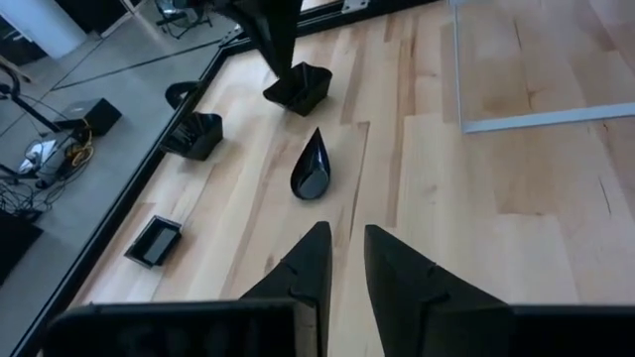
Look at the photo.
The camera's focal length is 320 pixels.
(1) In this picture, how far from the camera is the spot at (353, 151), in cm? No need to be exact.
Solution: about 39 cm
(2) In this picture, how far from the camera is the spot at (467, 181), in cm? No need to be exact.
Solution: about 31 cm
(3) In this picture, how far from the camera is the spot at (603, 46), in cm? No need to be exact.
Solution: about 35 cm
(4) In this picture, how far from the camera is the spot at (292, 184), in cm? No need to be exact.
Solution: about 37 cm
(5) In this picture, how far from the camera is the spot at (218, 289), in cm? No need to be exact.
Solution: about 34 cm
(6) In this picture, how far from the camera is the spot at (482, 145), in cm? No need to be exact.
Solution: about 33 cm
